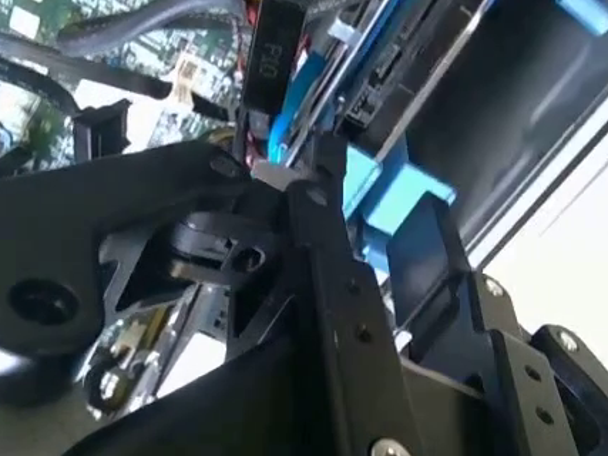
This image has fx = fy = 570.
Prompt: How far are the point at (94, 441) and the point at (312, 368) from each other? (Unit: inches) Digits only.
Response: 1.1

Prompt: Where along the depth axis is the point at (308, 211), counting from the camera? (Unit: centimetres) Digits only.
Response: 11.0

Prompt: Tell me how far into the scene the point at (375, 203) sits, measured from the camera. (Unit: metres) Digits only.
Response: 0.196

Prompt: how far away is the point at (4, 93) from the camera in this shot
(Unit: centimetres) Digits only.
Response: 33.1

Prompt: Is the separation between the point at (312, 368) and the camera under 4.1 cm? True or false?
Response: False.

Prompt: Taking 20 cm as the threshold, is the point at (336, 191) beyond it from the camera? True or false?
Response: False.

